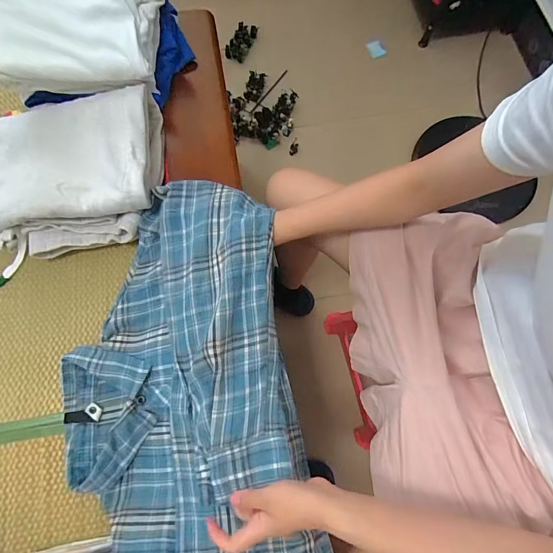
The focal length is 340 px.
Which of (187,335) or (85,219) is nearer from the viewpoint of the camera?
(187,335)

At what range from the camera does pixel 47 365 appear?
0.517 metres

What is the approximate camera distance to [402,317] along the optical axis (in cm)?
45.8

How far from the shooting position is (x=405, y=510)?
0.350 m

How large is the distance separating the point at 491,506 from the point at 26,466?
0.597 meters

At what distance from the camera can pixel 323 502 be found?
0.357 meters

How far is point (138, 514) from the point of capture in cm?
44.6

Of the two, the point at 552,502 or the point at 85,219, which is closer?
the point at 552,502

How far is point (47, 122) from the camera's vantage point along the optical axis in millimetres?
540

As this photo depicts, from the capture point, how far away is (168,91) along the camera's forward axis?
0.588 m

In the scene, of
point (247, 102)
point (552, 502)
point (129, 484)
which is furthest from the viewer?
point (247, 102)

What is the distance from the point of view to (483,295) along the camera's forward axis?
0.408 meters

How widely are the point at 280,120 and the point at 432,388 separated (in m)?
0.958

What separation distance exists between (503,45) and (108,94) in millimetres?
1438

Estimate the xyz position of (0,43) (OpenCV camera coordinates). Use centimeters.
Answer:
(-40.6, -34.4, 47.8)

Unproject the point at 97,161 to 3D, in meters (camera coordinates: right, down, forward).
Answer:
(-0.277, -0.179, 0.511)

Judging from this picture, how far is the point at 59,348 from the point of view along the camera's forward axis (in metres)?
0.524

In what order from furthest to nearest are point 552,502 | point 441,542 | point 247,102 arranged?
point 247,102, point 552,502, point 441,542

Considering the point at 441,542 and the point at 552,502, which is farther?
the point at 552,502

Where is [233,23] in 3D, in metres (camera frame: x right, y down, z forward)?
(-0.189, -1.114, 1.437)

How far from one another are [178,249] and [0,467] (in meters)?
0.396

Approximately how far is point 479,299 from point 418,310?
0.237 feet

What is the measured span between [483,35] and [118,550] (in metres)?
1.720
